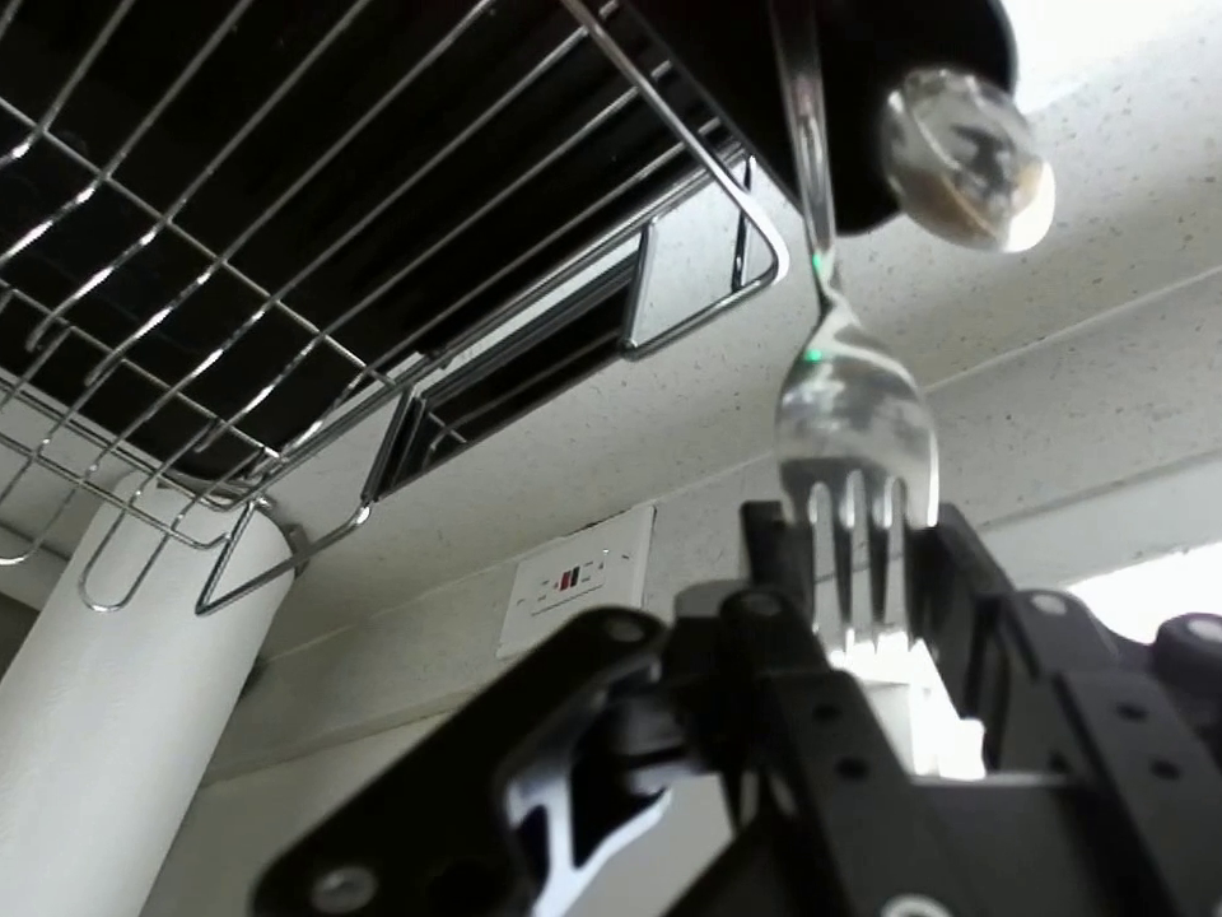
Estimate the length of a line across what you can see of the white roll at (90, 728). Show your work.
True size ≈ 13.1 cm
Edge pixels: (3, 678), (196, 789)
Size in the image = √((196 - 3)² + (789 - 678)²) = 223 px
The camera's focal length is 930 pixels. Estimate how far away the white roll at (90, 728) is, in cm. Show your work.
Depth = focal length × true size / size in the image = 930 × 13.1 / 223 = 54.6 cm
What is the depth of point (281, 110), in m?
0.335
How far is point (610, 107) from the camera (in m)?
0.322
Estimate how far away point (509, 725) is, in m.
0.099
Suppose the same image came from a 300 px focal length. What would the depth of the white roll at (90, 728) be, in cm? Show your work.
Depth = focal length × true size / size in the image = 300 × 13.1 / 223 = 17.6 cm
